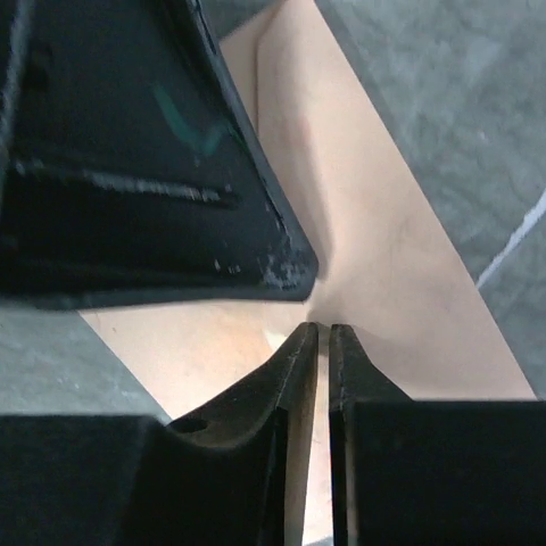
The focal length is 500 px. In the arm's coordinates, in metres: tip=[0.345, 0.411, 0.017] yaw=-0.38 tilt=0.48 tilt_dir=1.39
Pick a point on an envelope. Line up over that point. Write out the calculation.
Envelope: at (396, 287)
Where the gripper would land: (326, 325)
Gap right in the picture ≈ 0.021 m
Gap up in the picture ≈ 0.014 m
Picture right, in the arm's axes = (cos(yaw), sin(yaw)) = (cos(-0.38), sin(-0.38)) = (0.929, -0.371)
Picture up, in the arm's axes = (-sin(yaw), cos(yaw)) = (0.371, 0.929)
Move = gap right × picture right + gap up × picture up = 0.021 × (0.929, -0.371) + 0.014 × (0.371, 0.929) = (0.025, 0.005) m
Goal = tip + move = (0.345, 0.411) + (0.025, 0.005) = (0.370, 0.416) m
Distance to move = √(0.025² + 0.005²) = 0.025 m
Lined up before the move (within 0.02 m)? 0.025 ≥ 0.02, so no
